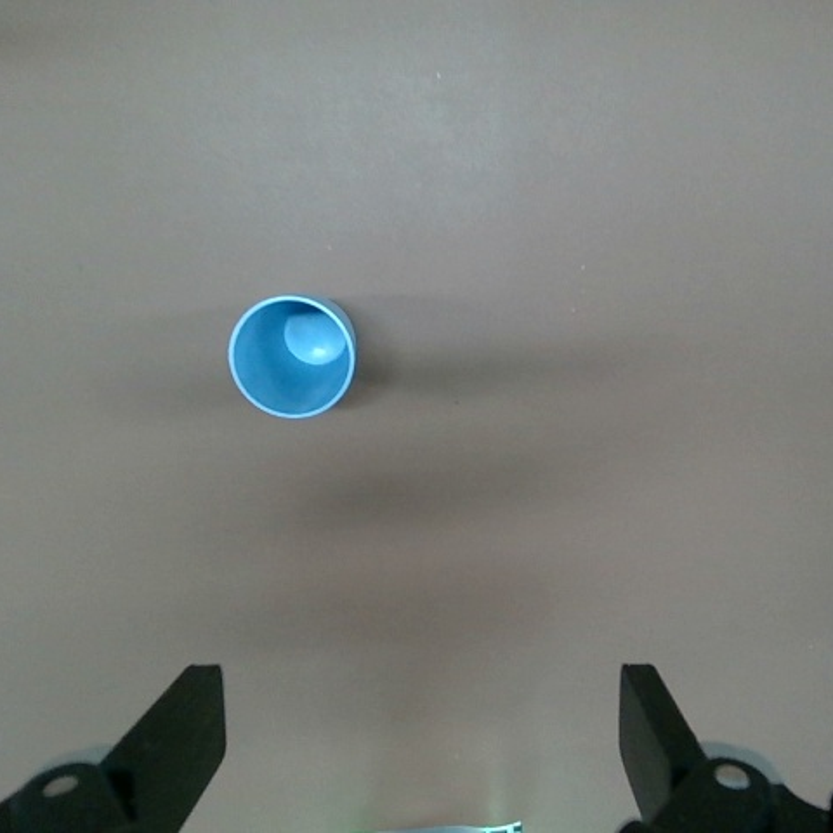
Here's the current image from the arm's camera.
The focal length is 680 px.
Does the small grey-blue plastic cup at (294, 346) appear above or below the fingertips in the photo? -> above
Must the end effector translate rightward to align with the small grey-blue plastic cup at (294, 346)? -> no
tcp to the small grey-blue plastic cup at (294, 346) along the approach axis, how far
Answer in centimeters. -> 37.2 centimeters
